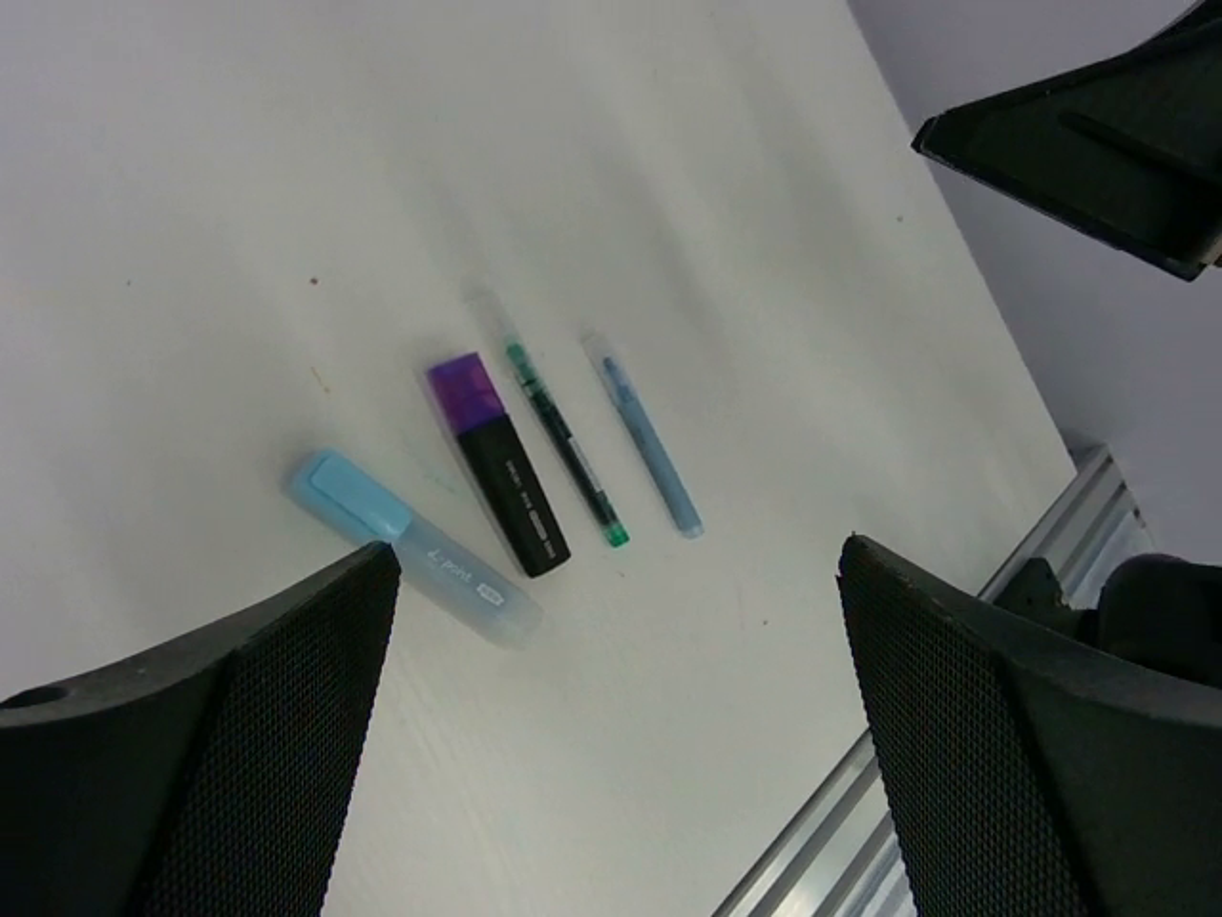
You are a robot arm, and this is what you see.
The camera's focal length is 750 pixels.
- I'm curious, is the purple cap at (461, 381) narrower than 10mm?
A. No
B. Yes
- A.
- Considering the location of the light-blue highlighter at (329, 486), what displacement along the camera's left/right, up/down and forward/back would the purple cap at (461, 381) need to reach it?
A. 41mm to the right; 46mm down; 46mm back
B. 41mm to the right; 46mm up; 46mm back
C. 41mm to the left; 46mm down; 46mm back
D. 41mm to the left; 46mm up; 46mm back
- C.
